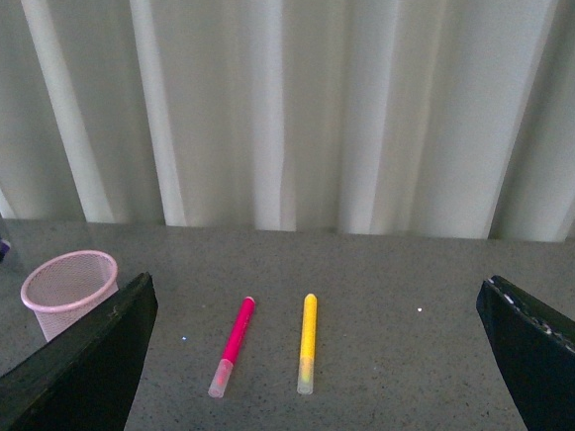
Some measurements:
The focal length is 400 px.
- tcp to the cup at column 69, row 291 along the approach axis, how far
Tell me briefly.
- 0.241 m along the approach axis.
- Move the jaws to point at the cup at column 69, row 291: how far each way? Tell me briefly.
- Roughly 0.235 m to the left and 0.230 m down.
